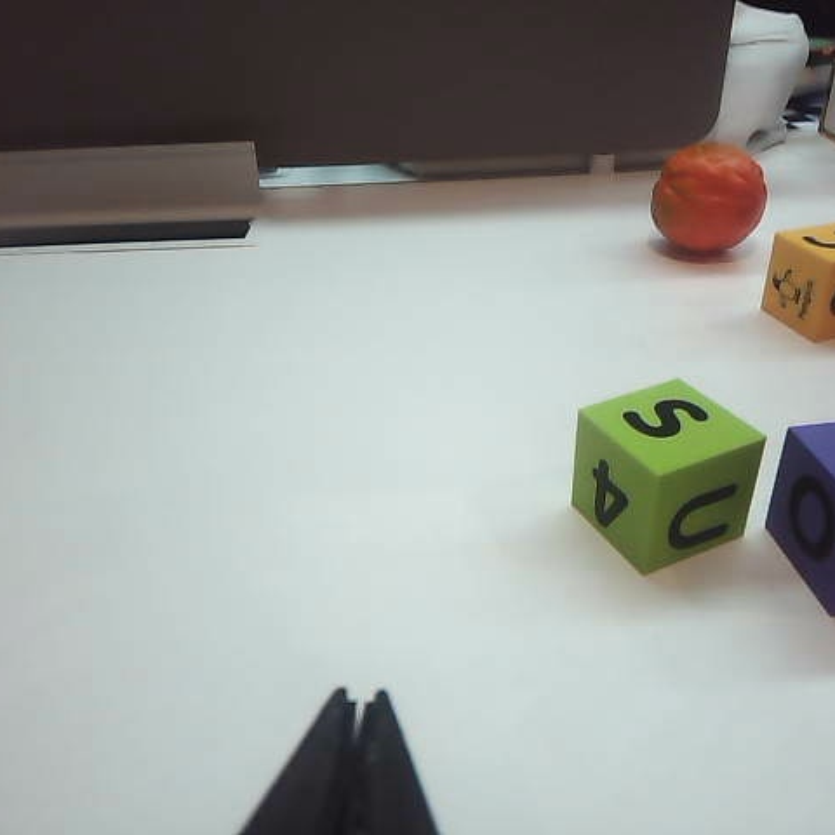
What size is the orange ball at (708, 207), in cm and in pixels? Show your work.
True size ≈ 7.2 cm
Endpoints: (708, 143), (708, 251)
Apparent size = 251 − 143 = 108 px
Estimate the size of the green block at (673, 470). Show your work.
True size ≈ 8.0 cm
Endpoints: (575, 504), (764, 440)
Apparent size = √((764 − 575)² + (504 − 440)²) = 200 px
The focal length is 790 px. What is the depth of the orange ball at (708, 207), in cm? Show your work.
Depth = focal length × true size ÷ apparent size = 790 × 7.2 ÷ 108 = 52.7 cm
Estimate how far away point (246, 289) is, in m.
0.556
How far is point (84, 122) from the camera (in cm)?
70.5
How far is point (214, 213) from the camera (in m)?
0.694
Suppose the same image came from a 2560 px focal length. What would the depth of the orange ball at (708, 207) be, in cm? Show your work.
Depth = focal length × true size ÷ apparent size = 2560 × 7.2 ÷ 108 = 170.7 cm
